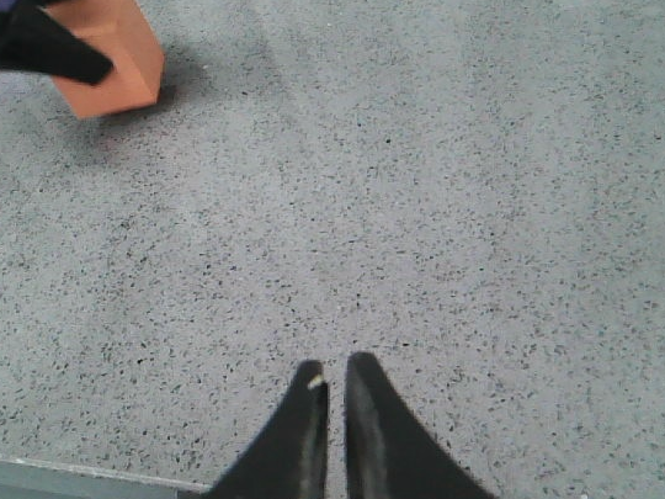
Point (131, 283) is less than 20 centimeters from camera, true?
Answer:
Nope
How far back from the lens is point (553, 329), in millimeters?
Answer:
270 millimeters
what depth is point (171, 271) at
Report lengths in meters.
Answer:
0.339 meters
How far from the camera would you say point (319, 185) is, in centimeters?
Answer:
36.0 centimeters
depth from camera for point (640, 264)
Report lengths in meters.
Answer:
0.282 meters
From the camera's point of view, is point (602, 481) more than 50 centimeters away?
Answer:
Nope
